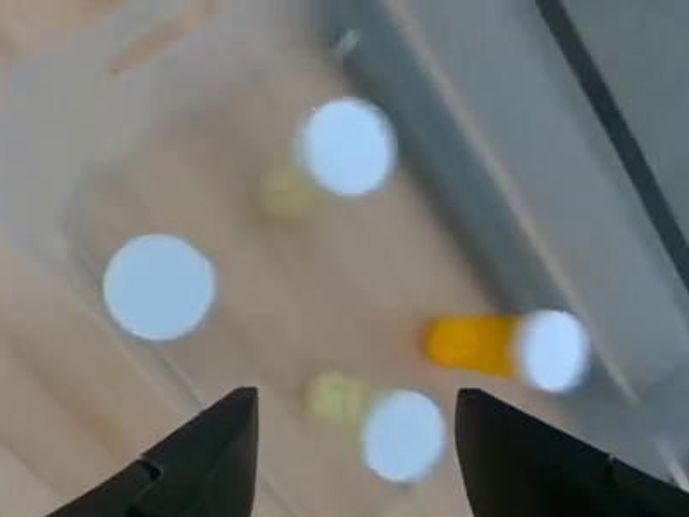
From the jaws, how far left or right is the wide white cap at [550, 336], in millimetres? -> Right: 70 millimetres.
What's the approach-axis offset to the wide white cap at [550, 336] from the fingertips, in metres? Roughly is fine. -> 0.08 metres.
